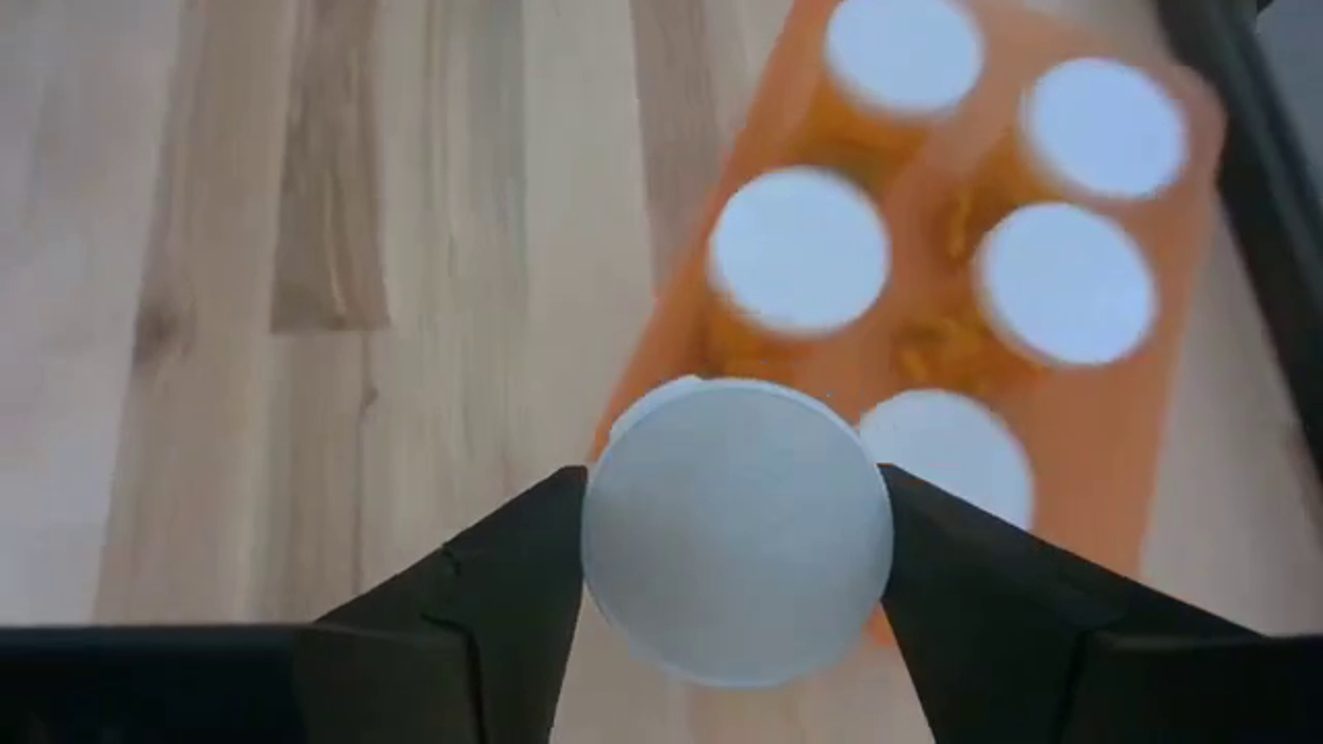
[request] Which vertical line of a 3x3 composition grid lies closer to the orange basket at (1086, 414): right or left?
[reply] Right
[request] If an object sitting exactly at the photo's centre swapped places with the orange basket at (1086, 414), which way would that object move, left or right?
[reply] Right
